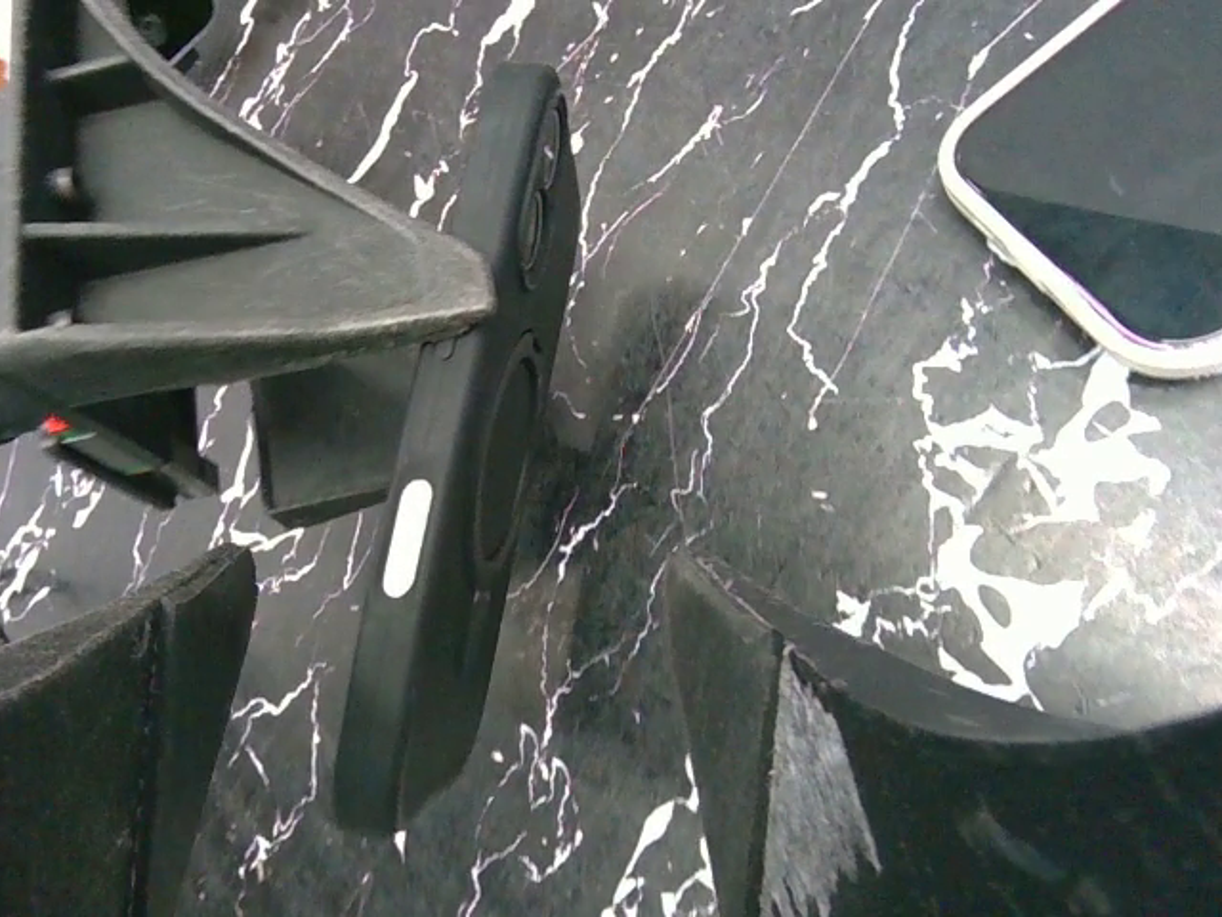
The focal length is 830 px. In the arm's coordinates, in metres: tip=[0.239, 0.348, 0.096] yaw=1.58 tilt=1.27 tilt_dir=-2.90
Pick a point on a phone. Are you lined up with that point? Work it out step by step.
Phone: pixel (1123, 161)
Spot straight below the gripper: (454, 564)
Offset right in the picture: about 0.115 m
Offset up in the picture: about 0.078 m
Picture right, in the arm's axes = (cos(yaw), sin(yaw)) = (cos(1.58), sin(1.58)) = (-0.009, 1.000)
Picture up, in the arm's axes = (-sin(yaw), cos(yaw)) = (-1.000, -0.009)
Move = offset right * picture right + offset up * picture up = 0.115 * (-0.009, 1.000) + 0.078 * (-1.000, -0.009) = (-0.079, 0.114) m
New position = tip + move = (0.239, 0.348) + (-0.079, 0.114) = (0.160, 0.462) m
Length of the move = sqrt((-0.079)^2 + 0.114^2) = 0.139 m
Lined up (within 0.02 m)? 0.139 >= 0.02, so no
